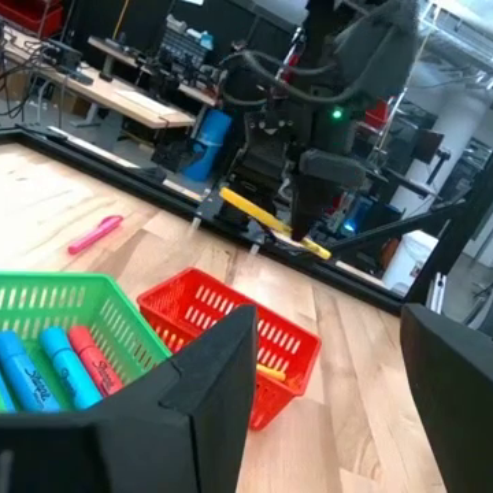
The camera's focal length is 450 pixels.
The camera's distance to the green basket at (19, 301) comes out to 31.3 centimetres.
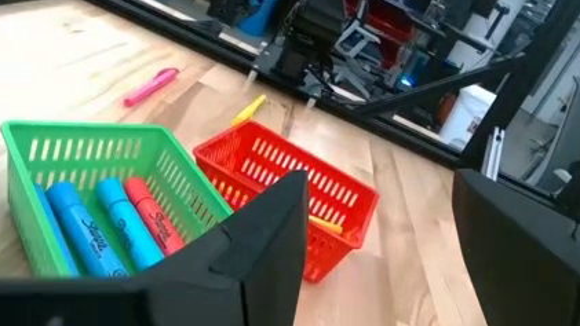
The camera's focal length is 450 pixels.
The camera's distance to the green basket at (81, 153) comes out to 31.8 centimetres.
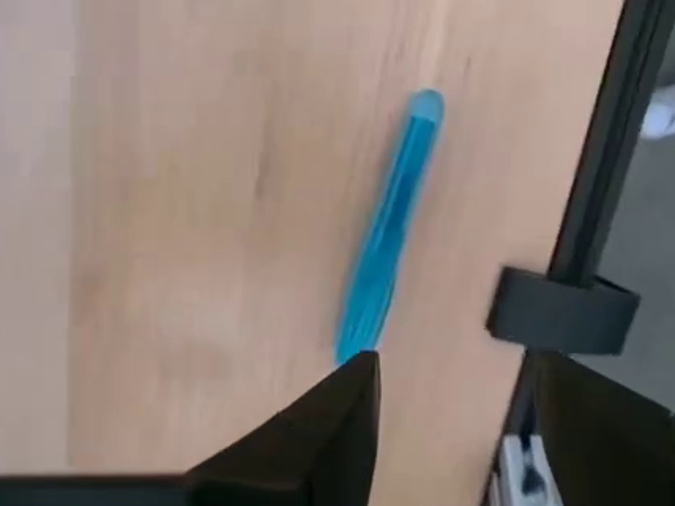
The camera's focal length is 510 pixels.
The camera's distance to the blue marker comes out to 16.4 centimetres.
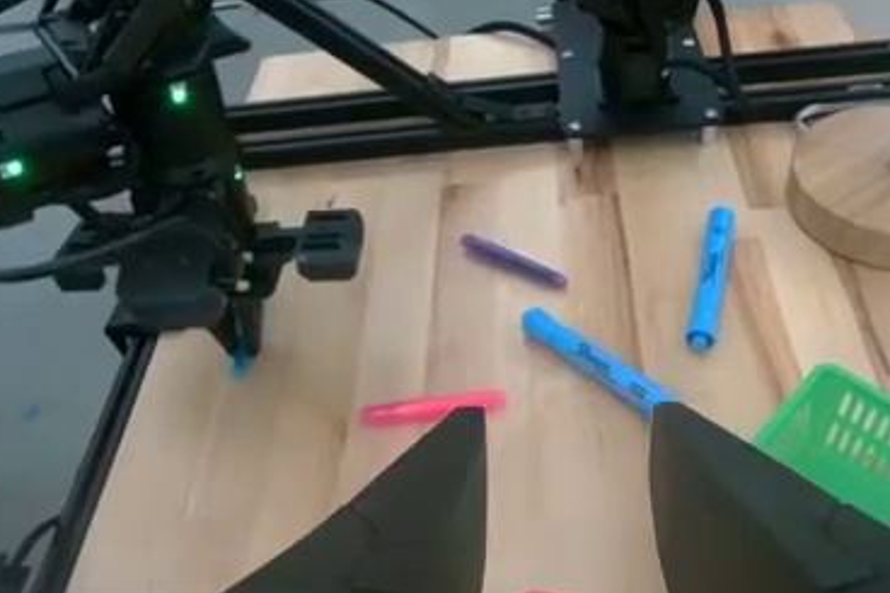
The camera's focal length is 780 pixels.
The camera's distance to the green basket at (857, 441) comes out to 41.5 centimetres.
